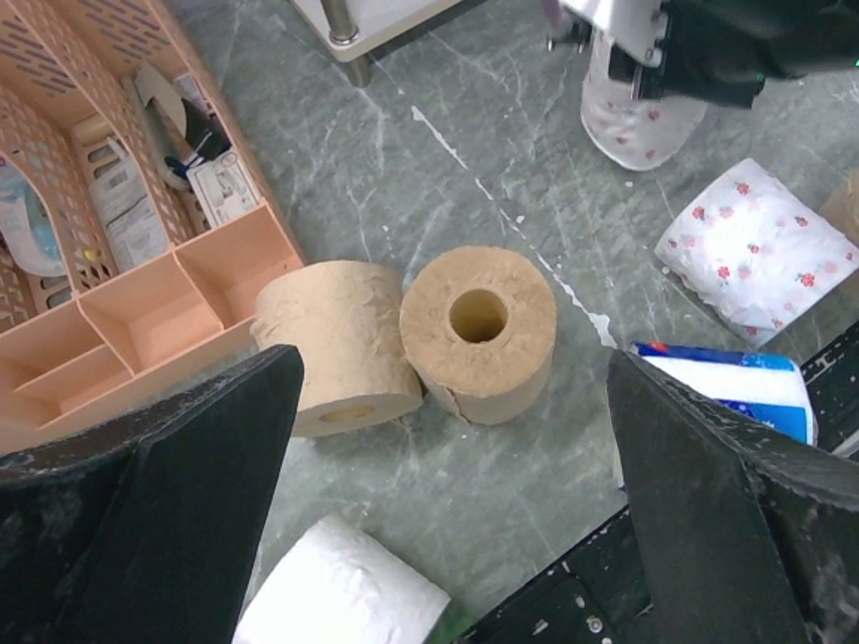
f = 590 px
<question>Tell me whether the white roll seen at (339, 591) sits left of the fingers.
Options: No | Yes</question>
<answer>Yes</answer>
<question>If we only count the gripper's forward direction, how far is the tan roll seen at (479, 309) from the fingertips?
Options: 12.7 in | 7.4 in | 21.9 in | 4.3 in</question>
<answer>7.4 in</answer>
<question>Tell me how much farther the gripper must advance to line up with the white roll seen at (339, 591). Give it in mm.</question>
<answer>6 mm</answer>
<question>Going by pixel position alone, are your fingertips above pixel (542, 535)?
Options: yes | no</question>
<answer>yes</answer>
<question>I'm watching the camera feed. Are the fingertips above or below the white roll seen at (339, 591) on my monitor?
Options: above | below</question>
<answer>above</answer>
